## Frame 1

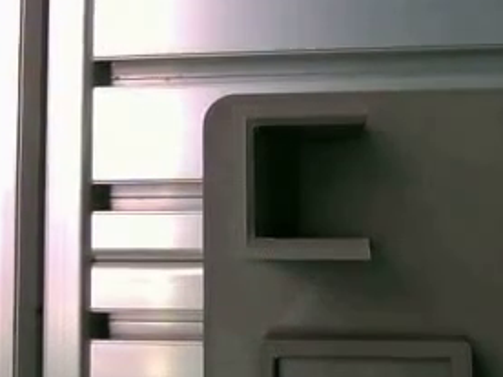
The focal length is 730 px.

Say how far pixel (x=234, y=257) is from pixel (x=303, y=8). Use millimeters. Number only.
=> 78
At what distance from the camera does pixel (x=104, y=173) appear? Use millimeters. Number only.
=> 222
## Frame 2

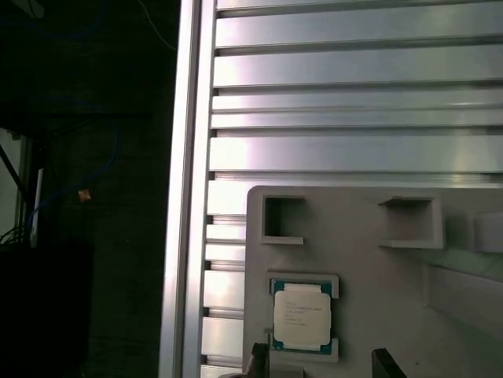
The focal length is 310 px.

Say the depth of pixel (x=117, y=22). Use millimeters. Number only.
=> 1226
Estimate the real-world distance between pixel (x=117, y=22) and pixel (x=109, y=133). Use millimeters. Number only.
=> 450
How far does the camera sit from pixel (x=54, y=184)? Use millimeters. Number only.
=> 1195
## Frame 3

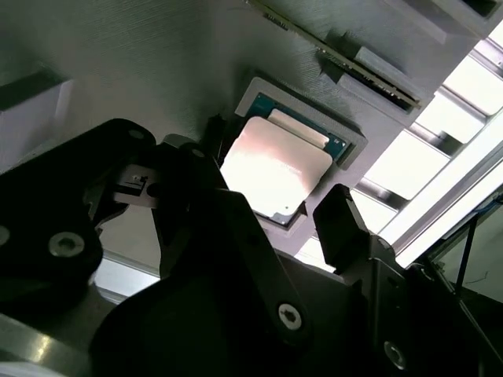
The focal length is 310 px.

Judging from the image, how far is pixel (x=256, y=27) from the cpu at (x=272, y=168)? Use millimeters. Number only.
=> 58
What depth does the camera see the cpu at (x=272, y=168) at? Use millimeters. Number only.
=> 140
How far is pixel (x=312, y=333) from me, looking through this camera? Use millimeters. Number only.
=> 65
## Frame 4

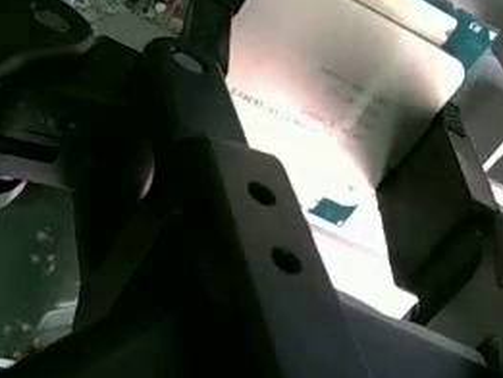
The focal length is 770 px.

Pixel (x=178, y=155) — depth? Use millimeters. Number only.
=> 96
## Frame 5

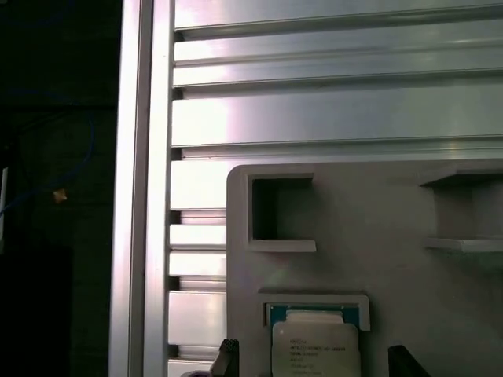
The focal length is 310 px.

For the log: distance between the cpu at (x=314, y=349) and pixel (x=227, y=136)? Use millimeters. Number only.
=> 127
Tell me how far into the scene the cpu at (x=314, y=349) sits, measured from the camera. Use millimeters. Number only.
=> 161
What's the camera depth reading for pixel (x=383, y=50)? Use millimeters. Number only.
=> 184
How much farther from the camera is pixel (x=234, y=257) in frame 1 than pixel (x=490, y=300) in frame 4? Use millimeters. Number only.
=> 102
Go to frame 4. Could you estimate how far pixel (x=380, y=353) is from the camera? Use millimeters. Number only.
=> 89
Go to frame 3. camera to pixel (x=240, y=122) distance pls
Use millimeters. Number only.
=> 140
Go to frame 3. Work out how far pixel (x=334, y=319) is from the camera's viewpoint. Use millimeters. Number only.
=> 77
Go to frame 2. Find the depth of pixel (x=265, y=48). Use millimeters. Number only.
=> 279
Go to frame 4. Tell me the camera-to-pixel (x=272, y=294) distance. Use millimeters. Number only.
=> 78
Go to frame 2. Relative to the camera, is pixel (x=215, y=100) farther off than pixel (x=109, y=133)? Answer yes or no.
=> No.
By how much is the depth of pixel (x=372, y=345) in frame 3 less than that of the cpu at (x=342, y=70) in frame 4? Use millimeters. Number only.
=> 81
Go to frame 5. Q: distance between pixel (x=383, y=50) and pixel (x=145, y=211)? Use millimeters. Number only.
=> 172
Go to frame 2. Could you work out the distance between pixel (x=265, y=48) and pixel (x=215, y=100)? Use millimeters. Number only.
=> 65
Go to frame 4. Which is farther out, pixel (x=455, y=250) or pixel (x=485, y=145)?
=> pixel (x=485, y=145)
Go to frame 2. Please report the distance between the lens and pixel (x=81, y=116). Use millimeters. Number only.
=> 1212
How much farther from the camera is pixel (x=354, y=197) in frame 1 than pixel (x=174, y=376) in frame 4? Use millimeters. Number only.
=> 139
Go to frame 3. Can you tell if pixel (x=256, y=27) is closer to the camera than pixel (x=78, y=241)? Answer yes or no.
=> No.
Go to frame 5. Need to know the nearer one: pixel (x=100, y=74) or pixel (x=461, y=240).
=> pixel (x=461, y=240)
